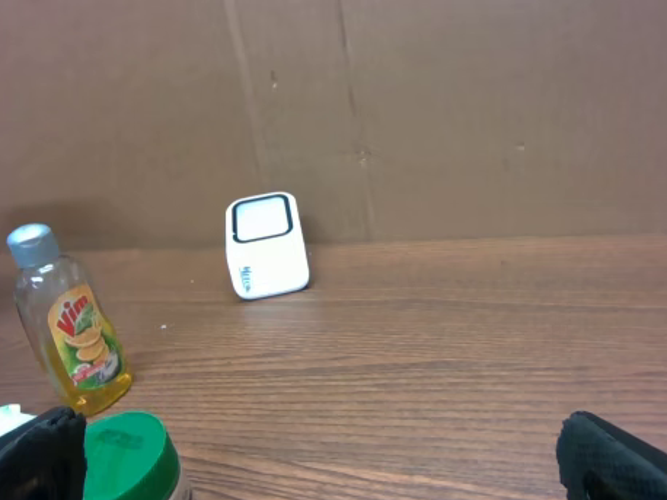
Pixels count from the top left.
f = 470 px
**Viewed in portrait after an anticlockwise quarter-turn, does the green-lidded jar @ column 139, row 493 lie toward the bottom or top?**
bottom

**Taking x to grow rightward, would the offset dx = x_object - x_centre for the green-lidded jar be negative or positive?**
negative

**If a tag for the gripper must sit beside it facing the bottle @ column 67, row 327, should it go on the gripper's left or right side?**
left

